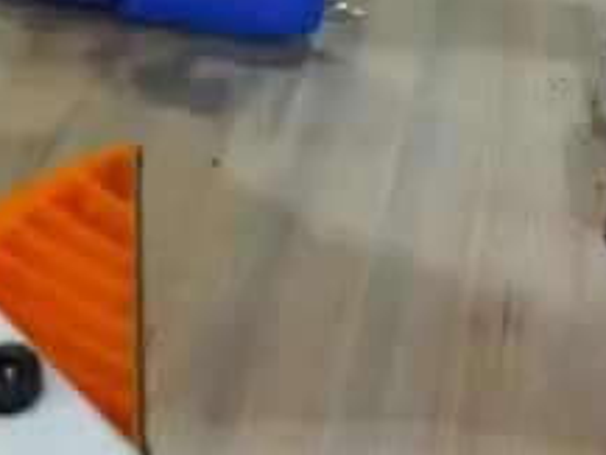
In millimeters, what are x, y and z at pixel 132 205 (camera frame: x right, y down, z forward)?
(-28, -4, 168)

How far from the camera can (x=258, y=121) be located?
48.4 centimetres

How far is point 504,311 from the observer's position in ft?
1.364

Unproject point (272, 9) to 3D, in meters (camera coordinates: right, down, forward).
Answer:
(-0.016, -0.109, 0.507)

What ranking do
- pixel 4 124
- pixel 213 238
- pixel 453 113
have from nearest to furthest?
pixel 213 238, pixel 4 124, pixel 453 113

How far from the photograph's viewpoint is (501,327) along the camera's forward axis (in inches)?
16.04

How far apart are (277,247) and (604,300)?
0.425 ft

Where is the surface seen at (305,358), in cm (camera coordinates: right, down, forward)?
(0.0, 4.7, 37.8)

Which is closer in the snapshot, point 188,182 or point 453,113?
point 188,182

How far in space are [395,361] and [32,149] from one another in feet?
0.595

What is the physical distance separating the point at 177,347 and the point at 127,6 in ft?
0.712

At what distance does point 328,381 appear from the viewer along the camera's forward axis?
0.373m

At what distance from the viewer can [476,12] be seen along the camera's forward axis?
596mm

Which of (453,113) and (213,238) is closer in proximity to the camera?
(213,238)

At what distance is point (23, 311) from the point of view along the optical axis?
0.484ft

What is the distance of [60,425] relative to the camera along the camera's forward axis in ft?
0.409

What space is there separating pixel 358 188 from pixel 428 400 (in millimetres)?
116

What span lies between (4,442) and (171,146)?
0.344 metres

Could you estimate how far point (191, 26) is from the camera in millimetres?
520

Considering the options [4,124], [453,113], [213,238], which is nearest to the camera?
[213,238]

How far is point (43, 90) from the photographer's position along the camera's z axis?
47.3 centimetres

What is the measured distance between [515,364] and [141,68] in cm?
22.9

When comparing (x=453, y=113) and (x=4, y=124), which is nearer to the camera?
(x=4, y=124)
